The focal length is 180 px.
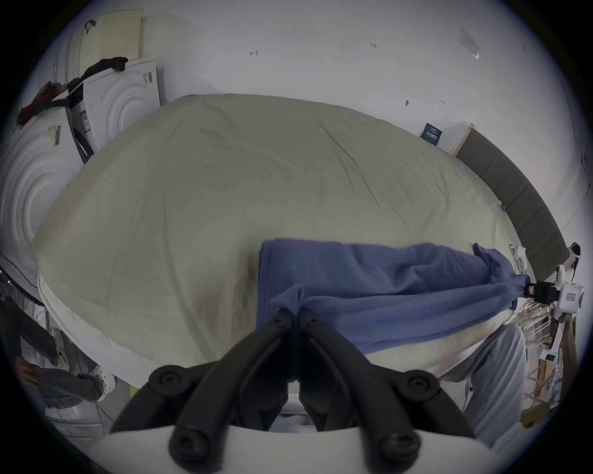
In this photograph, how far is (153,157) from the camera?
0.906 ft

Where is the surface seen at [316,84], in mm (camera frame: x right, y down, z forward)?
(114, -886, 750)

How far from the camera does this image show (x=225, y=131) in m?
0.363

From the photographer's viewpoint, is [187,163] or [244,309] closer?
[244,309]

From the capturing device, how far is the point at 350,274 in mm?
156

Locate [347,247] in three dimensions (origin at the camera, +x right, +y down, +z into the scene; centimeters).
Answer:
(5.3, 1.0, 17.8)

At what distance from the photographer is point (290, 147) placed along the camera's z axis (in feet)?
1.133

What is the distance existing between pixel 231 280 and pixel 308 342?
121 millimetres

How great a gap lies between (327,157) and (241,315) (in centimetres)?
33.3

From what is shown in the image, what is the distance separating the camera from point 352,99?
806 millimetres

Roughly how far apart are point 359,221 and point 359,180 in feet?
0.370

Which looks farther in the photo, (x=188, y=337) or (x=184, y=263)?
(x=184, y=263)

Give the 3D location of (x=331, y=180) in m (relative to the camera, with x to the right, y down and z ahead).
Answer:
(0.062, -0.101, 0.296)

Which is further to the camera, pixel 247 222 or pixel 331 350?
pixel 247 222

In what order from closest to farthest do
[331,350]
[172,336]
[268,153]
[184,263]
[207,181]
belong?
[331,350], [172,336], [184,263], [207,181], [268,153]

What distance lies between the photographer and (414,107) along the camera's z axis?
771mm

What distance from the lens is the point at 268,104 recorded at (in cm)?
56.9

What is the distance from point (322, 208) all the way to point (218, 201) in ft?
0.495

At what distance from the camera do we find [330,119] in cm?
54.1

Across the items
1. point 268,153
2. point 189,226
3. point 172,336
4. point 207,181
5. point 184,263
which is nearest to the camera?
point 172,336

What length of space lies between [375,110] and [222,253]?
120.6 cm

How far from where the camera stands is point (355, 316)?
123mm

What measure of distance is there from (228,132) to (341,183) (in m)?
0.304
